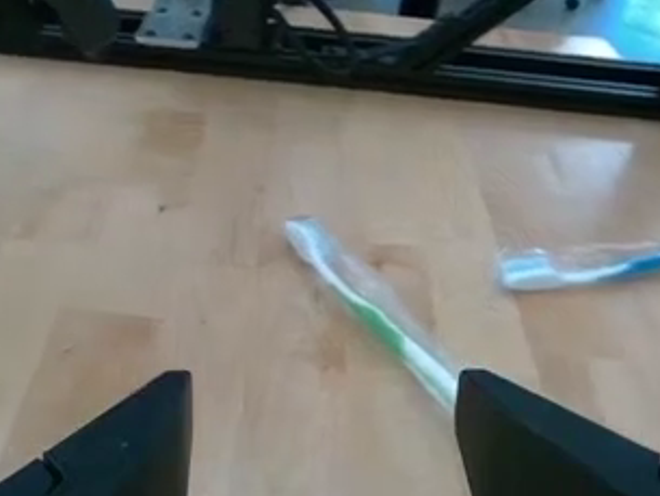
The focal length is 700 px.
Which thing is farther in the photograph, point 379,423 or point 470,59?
point 470,59

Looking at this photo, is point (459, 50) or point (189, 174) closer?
point (189, 174)

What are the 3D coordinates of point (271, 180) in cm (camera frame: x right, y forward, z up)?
(-3.8, 44.7, 4.2)

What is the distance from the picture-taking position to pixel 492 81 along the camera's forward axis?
573 millimetres

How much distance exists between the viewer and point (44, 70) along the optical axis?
52.6cm

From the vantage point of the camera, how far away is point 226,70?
55.5 centimetres

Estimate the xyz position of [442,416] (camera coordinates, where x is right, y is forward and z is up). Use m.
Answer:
(0.049, 0.316, -0.075)

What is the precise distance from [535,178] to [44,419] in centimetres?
35.5

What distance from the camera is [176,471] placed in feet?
0.298

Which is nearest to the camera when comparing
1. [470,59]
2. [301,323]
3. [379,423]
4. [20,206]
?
[379,423]

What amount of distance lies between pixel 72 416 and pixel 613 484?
0.258 metres

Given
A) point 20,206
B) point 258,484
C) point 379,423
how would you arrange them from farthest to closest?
point 20,206 > point 379,423 > point 258,484

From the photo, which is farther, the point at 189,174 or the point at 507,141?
the point at 507,141

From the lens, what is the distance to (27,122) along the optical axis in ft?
1.525

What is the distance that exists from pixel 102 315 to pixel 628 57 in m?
0.540

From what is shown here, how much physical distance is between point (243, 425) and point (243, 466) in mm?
20

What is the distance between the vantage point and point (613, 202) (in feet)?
1.587

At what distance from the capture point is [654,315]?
0.395m

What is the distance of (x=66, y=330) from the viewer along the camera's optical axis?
321 mm

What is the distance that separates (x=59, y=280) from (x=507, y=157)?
32.1 centimetres

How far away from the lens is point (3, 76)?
511 millimetres

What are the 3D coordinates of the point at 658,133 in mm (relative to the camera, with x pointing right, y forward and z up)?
(255, 579, 89)

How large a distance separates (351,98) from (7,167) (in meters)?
0.264
